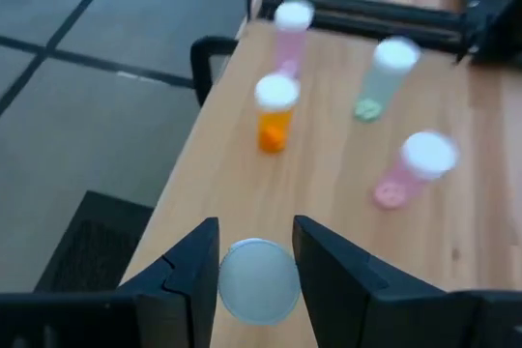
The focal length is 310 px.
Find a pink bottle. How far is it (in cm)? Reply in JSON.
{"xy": [428, 153], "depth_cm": 17.3}
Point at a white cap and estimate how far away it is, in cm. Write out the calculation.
Pixel: (258, 272)
Opposite edges: (259, 239), (259, 324)
Size in pixels = 324 - 239 = 85 px
Actual size ≈ 2.6 cm
Distance from the camera = focal length × actual size / size in pixels = 310 × 2.6 / 85 = 9.5 cm
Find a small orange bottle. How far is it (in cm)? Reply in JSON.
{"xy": [275, 87], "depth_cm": 20.0}
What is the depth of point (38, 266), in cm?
117.5
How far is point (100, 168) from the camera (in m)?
1.35
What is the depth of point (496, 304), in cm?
3.4
